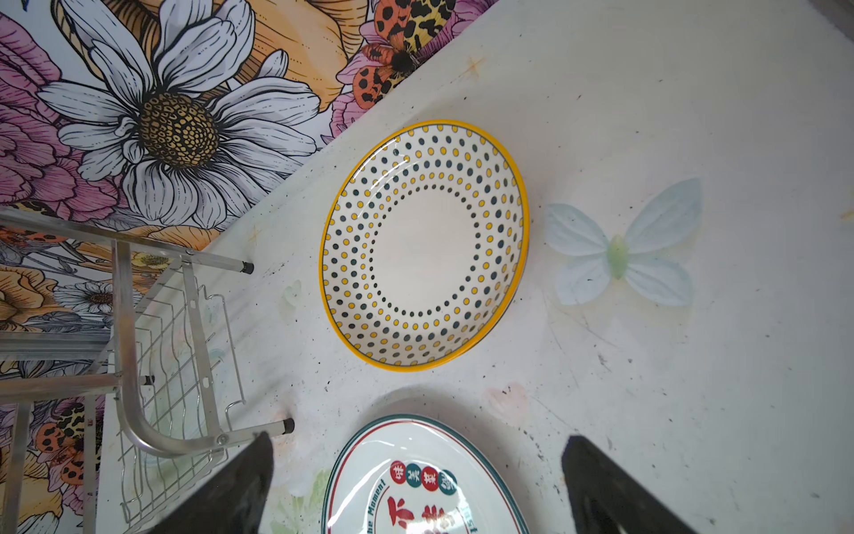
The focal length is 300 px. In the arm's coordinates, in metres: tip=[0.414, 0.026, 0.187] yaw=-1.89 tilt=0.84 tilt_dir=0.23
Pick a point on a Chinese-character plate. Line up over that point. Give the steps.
Chinese-character plate: at (413, 481)
Where the gripper would land: (523, 391)
Offset right in the image ≈ -0.101 m
Offset up in the image ≈ -0.078 m
Image right, in the arm's axes = (cos(yaw), sin(yaw)) = (cos(-1.89), sin(-1.89)) = (-0.314, -0.949)
Image up, in the arm's axes = (-sin(yaw), cos(yaw)) = (0.949, -0.314)
Move = offset right * image right + offset up * image up = -0.101 * (-0.314, -0.949) + (-0.078) * (0.949, -0.314) = (-0.042, 0.120) m
Goal = tip + move = (0.414, 0.026) + (-0.042, 0.120) = (0.372, 0.146) m
Distance to move = sqrt((-0.042)^2 + 0.120^2) = 0.127 m
Lined up before the move (within 0.02 m)? 0.127 >= 0.02, so no
